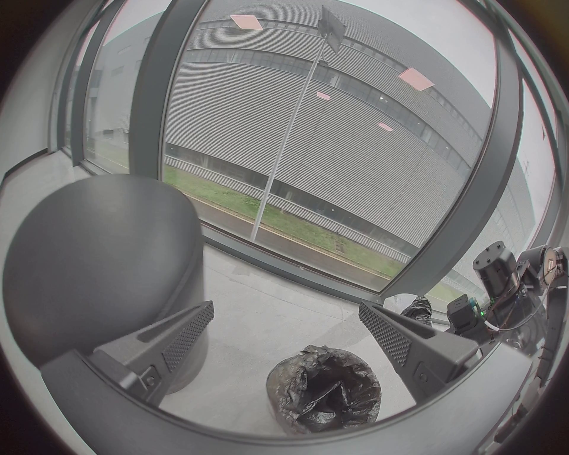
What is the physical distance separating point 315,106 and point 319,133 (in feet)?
0.328

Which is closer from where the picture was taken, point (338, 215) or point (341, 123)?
point (341, 123)

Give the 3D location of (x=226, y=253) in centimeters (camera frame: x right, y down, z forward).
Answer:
(-28.6, 11.7, 71.8)

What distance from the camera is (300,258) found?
30.42 inches

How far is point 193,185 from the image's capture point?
2.209 ft

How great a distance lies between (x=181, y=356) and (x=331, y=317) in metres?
0.720

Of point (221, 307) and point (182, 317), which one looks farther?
point (221, 307)

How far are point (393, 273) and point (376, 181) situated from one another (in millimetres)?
516

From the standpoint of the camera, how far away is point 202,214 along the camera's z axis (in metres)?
0.748

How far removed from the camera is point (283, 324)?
1.773ft

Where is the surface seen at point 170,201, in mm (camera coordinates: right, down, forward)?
(-164, -39, 187)

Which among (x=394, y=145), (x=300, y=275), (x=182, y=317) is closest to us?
(x=182, y=317)

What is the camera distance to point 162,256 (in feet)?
0.421

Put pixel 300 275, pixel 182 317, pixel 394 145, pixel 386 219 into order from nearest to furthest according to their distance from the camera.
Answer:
1. pixel 182 317
2. pixel 394 145
3. pixel 386 219
4. pixel 300 275

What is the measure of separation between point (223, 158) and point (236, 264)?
47.3 centimetres

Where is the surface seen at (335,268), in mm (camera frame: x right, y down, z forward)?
(260, 203, 766)

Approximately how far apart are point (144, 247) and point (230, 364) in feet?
1.521

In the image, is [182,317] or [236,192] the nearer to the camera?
[182,317]

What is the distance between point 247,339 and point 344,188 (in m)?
0.653

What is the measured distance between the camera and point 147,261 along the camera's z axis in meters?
0.116

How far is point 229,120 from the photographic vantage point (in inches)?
20.04

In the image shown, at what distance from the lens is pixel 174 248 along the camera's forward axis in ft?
0.465

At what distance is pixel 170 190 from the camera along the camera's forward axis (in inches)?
8.20
